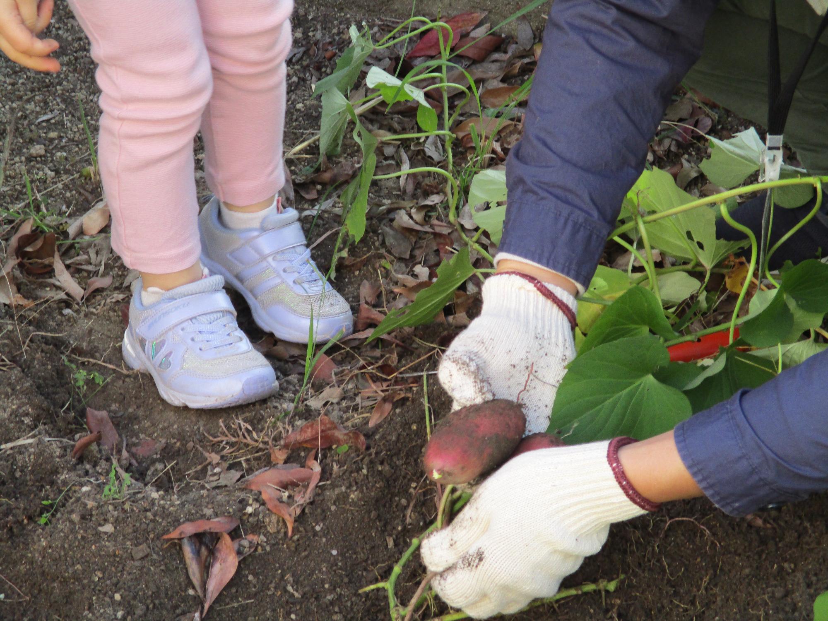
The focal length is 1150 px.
Query: The sweet potato seen at (473, 440): how wide in millimeters?
Result: 57
Query: Say the depth of the sweet potato seen at (473, 440). Measure in millimeters.
Result: 941
Query: Give me the width of the white work glove seen at (512, 348), please. Measure in millimeters.
Result: 95
Query: I need to know which of the white work glove seen at (512, 348) and the white sneaker seen at (195, 347) is farther from the camera.
Result: white sneaker
Query: which of the blue fabric cuff seen at (554, 238) and the white sock seen at (245, 217) does the camera see from farther away
Result: white sock
